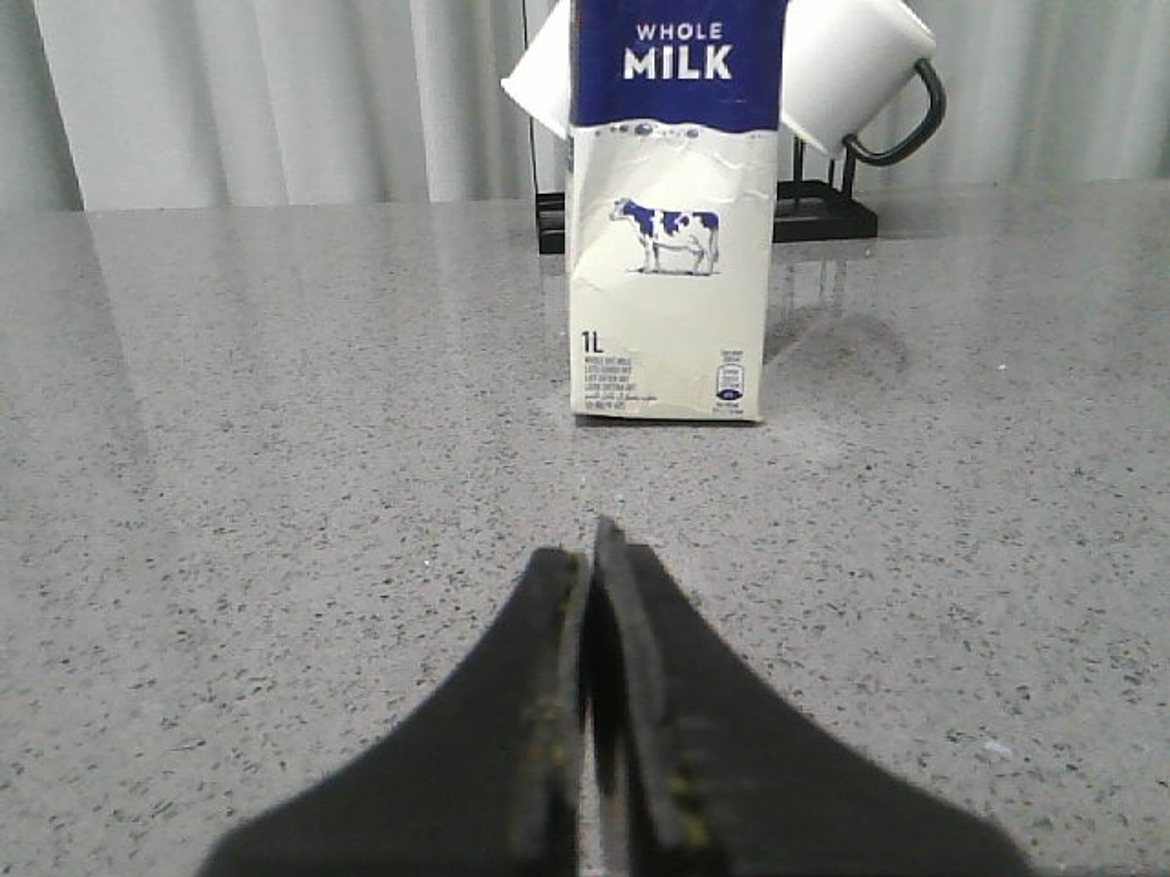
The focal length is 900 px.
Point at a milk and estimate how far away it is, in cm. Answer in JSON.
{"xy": [677, 77], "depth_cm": 29.7}
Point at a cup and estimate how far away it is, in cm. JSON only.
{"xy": [850, 50], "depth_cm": 51.5}
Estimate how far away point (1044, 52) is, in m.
0.716
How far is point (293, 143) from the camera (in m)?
0.737
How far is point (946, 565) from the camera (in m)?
0.263
